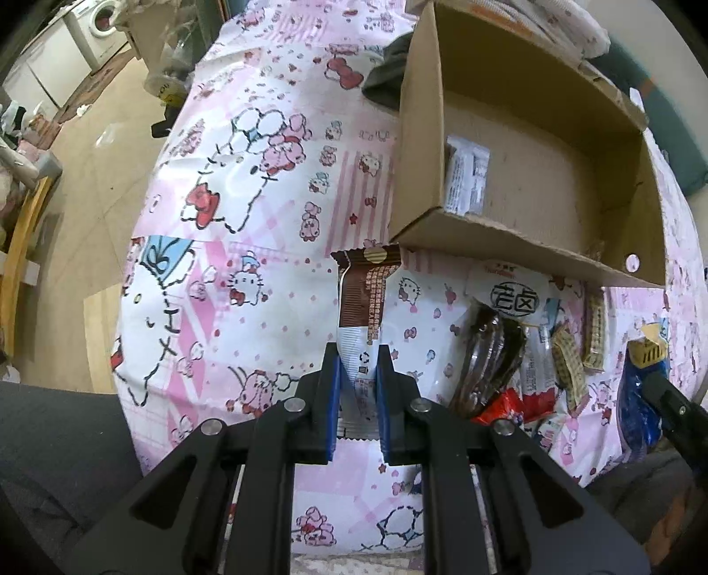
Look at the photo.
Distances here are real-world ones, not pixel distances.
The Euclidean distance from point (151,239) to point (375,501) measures 0.27 m.
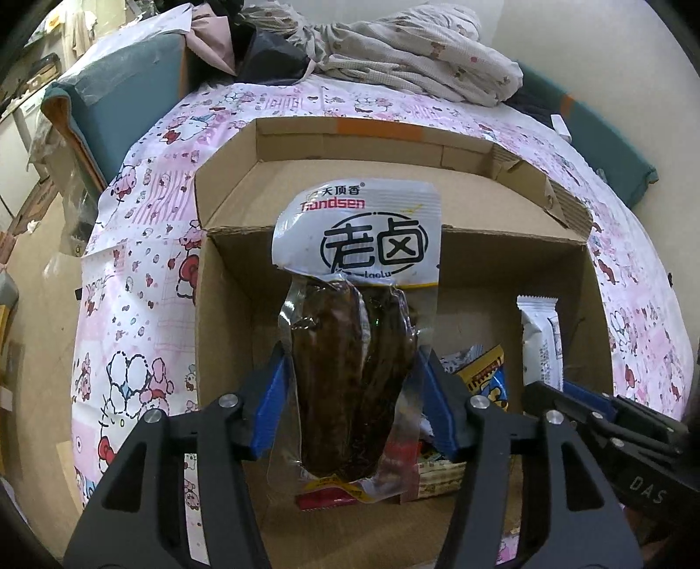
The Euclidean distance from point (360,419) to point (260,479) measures 0.12 m.
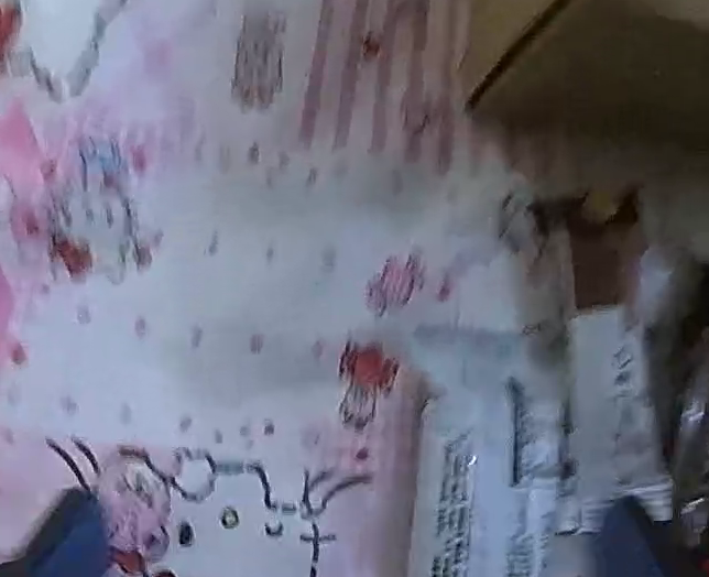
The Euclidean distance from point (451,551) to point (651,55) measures 0.12 m.
